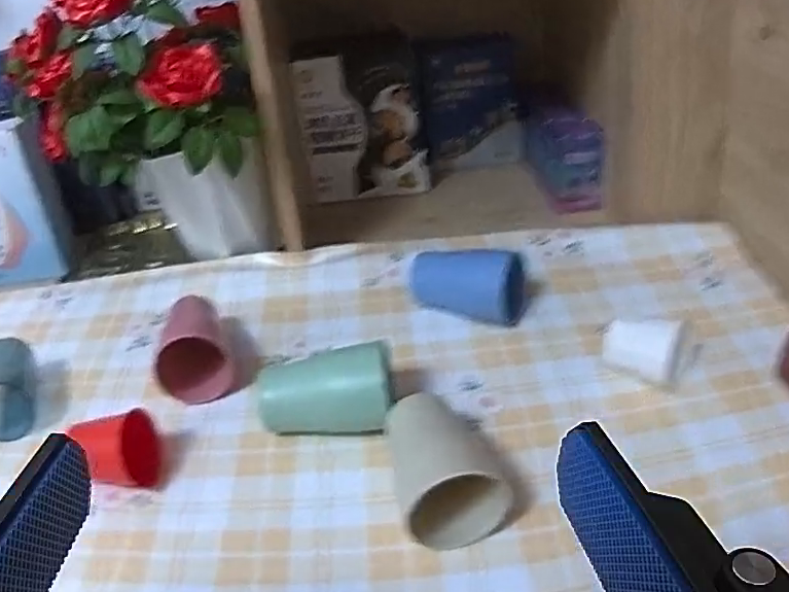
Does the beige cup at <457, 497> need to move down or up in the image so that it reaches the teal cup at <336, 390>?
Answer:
Up
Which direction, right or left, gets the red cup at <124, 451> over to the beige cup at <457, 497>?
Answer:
Right
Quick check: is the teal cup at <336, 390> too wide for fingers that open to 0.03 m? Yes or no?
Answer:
Yes
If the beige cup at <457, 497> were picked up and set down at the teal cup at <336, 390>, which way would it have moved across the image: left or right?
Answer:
Left
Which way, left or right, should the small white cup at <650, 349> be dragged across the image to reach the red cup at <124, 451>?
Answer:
Left
